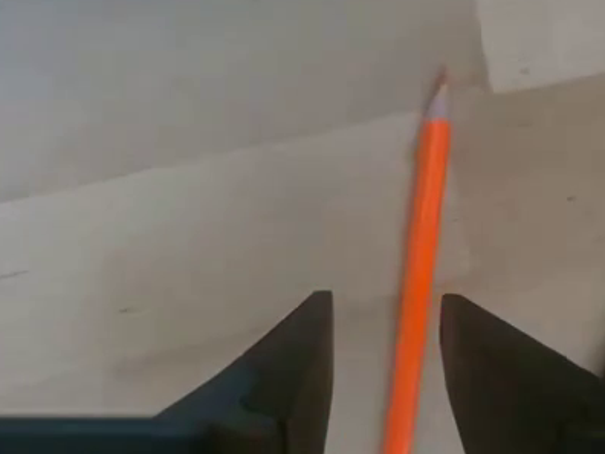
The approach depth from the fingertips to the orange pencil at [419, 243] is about 1.1 inches.
